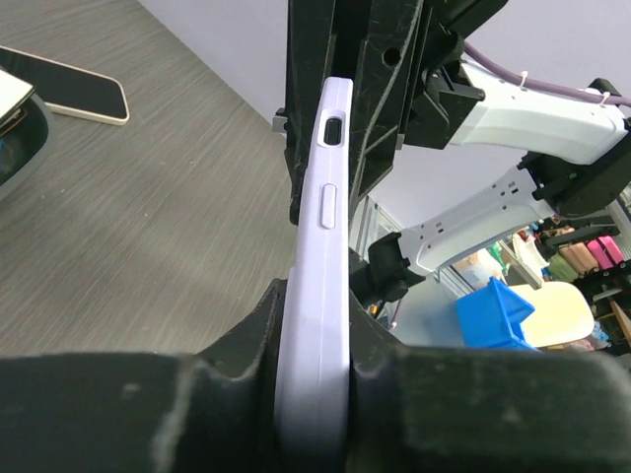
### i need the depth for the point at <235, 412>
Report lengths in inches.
~2.0 in

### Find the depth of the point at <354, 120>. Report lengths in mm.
~170 mm

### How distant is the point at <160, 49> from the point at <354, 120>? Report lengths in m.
~0.614 m

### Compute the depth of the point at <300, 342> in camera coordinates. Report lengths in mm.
~77 mm

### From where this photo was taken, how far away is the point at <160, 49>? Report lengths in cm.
~64.7 cm

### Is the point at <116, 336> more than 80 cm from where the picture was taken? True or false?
false

